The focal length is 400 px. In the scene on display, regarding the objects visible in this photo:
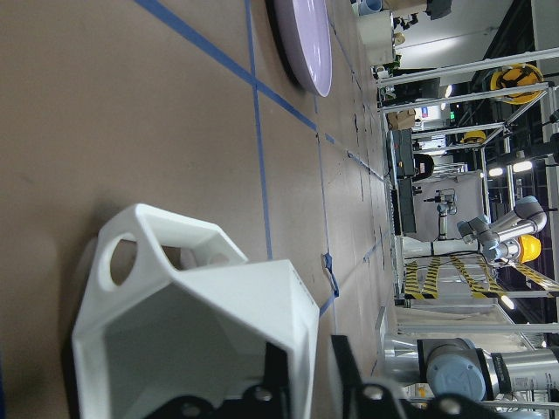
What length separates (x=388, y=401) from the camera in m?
0.109

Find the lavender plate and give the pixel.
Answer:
(306, 44)

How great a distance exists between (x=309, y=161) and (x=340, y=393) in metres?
0.396

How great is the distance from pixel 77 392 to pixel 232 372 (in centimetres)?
6.2

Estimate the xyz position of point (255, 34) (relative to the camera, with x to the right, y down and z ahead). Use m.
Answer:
(-0.024, -0.153, 0.353)

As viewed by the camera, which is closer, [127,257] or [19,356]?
[19,356]

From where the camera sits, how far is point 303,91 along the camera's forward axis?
0.508 metres

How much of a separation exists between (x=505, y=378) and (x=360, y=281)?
0.387m

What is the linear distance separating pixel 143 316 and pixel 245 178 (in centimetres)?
16.1

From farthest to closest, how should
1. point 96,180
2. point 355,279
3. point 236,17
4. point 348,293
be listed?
1. point 355,279
2. point 348,293
3. point 236,17
4. point 96,180

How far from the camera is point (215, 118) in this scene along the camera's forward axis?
0.265 metres

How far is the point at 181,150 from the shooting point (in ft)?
0.724

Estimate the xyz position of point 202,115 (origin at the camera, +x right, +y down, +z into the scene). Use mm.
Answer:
(-50, -57, 248)

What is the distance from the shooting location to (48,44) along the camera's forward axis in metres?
0.142

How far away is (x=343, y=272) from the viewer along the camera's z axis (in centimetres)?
67.8

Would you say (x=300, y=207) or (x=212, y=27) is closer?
(x=212, y=27)

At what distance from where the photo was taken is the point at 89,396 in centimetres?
13.6

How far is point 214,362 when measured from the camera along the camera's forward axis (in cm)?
17.9
